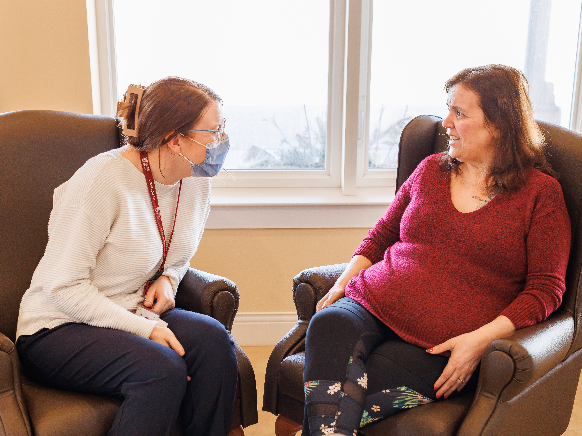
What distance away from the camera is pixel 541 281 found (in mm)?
1216

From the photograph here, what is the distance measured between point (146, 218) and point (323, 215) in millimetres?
1006

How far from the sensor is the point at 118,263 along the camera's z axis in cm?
133

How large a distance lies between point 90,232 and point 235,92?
127 cm

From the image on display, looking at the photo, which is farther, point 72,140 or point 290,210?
point 290,210

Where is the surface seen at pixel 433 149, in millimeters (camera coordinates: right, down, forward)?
(520, -249, 1744)

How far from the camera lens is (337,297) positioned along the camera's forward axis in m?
1.46

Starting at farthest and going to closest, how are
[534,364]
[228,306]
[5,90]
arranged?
[5,90]
[228,306]
[534,364]

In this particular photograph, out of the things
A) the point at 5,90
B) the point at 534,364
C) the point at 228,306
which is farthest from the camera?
the point at 5,90

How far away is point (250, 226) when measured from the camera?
2231 millimetres

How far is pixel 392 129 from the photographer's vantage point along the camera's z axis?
7.73ft

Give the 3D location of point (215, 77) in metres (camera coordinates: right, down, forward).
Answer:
(-0.36, -0.66, 2.29)

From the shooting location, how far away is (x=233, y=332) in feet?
7.74

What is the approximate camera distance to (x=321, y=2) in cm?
222

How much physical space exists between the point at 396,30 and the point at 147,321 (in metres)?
1.73

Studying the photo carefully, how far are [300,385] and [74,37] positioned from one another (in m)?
1.66

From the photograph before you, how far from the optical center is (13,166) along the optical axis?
58.6 inches

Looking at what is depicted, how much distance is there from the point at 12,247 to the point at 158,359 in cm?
64

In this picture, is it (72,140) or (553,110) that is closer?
(72,140)

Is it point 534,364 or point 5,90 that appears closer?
point 534,364

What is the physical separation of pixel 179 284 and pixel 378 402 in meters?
0.77

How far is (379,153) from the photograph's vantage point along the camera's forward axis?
2.39 metres

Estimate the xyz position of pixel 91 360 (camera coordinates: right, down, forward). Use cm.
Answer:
(-49, 35, 120)
